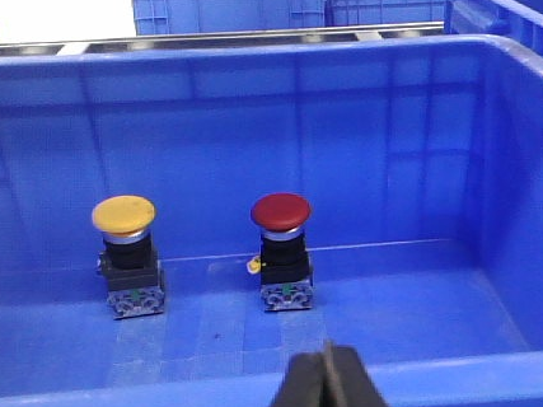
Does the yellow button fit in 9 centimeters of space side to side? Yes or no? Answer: yes
